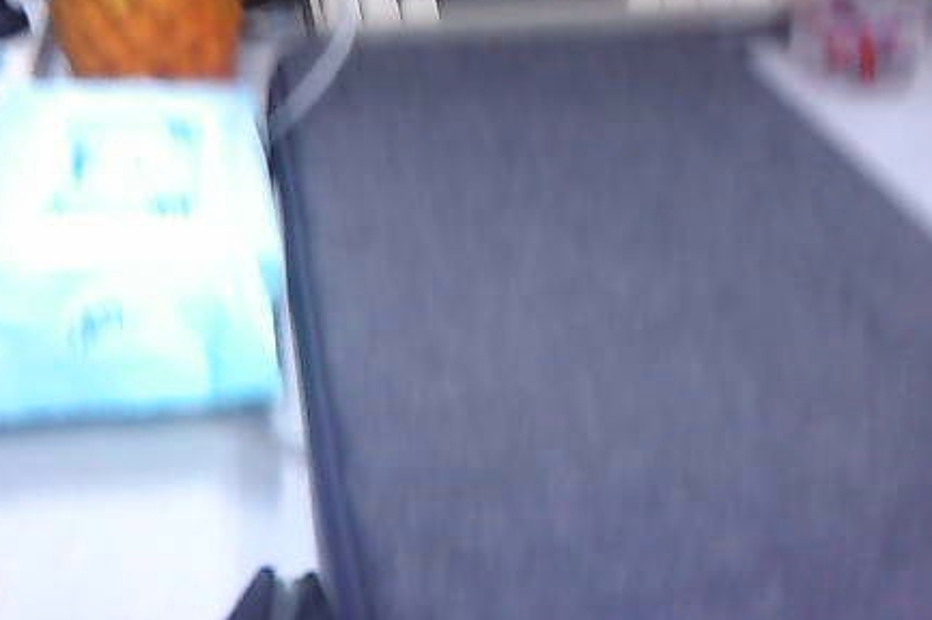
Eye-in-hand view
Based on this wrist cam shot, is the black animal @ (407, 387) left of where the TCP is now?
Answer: There isn't a black animal in this view.
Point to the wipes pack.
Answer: (108, 259)
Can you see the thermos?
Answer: No.
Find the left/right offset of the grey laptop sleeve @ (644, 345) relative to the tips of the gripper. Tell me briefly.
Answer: Just about 100 mm right.
